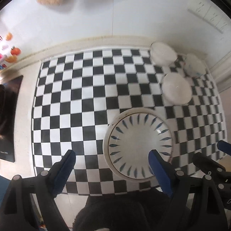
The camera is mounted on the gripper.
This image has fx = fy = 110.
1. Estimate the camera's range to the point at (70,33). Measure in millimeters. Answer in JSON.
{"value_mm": 315}
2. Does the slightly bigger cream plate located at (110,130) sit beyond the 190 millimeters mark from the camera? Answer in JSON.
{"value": true}
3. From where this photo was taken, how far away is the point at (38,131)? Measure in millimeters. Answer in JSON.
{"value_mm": 310}
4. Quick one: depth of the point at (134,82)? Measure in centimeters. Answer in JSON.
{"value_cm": 36.9}
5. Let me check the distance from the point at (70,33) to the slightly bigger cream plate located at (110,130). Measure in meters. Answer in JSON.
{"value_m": 0.408}
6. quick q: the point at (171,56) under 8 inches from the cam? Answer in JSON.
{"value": false}
